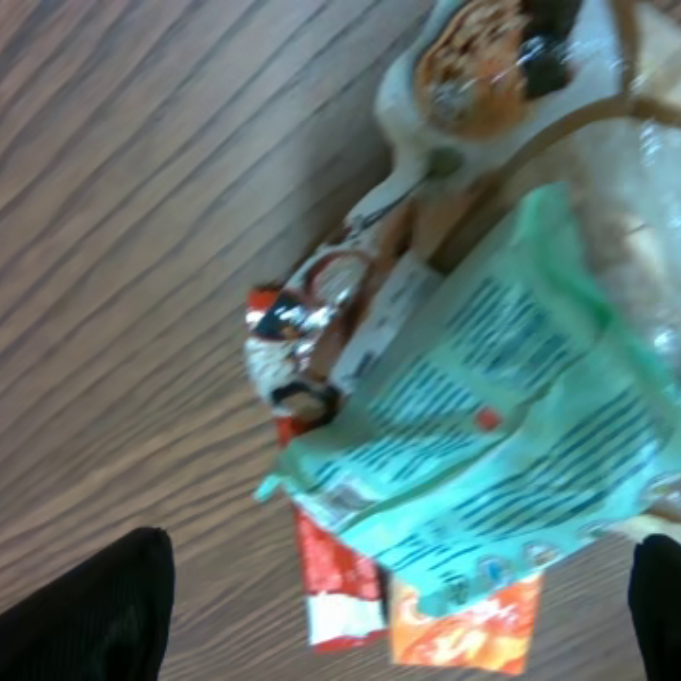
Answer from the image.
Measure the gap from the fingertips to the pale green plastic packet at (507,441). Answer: 6.1 cm
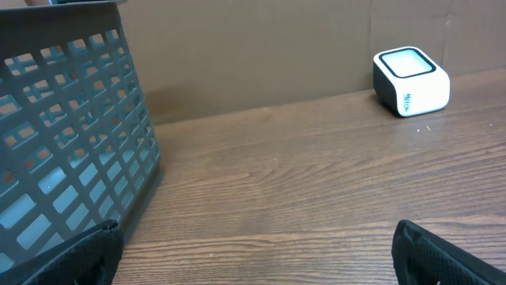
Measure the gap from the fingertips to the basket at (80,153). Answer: 24.1 cm
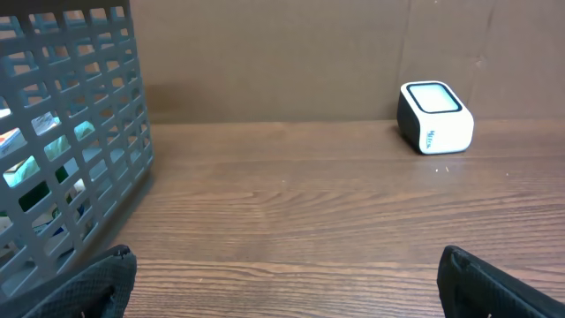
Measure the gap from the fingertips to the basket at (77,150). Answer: 25.4 cm
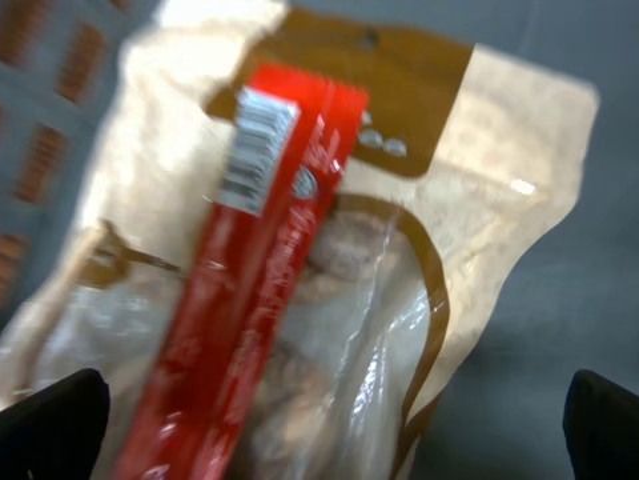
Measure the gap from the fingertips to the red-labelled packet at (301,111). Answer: 7.3 cm
